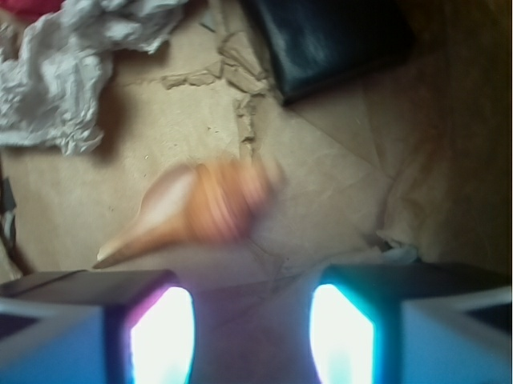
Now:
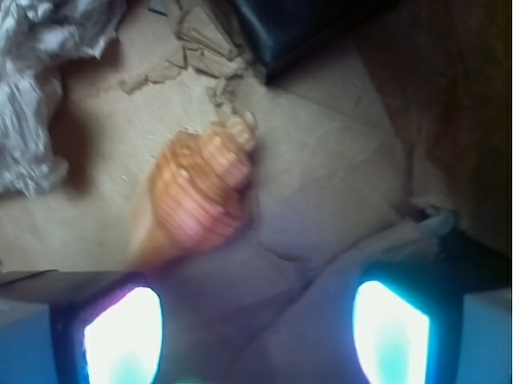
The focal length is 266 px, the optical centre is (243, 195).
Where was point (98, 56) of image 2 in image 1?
[150, 52]
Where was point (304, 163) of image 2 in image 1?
[301, 178]
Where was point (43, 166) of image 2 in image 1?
[85, 132]
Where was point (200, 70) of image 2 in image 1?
[231, 83]
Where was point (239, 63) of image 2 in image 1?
[264, 84]
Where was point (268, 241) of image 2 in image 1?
[256, 236]
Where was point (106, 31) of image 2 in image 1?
[161, 33]
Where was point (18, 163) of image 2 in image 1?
[65, 124]
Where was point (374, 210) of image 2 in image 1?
[351, 229]
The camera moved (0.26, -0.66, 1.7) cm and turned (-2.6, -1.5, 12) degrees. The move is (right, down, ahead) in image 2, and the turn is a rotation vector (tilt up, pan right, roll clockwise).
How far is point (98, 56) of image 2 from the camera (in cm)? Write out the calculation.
Same point in image 1: (150, 52)
Lens distortion: too large to triangulate
Depth ≈ 8.7 cm
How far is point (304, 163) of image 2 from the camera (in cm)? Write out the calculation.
Same point in image 1: (301, 178)
Lens distortion: small
Without the rotation = (301, 178) rotated by (2.6, 1.5, -12) degrees = (302, 153)
Parallax in y = 153 - 163 = -10 px
Pixels from centre = 153 - 195 = -42 px
Depth = (focal length · move down - pixels from centre · move ahead) / parallax = (266 · (-0.66) - (-42) · 1.7) / (-10) = (-175.56 - (-71.4)) / (-10) = -104.16 / (-10) = 10.4 cm
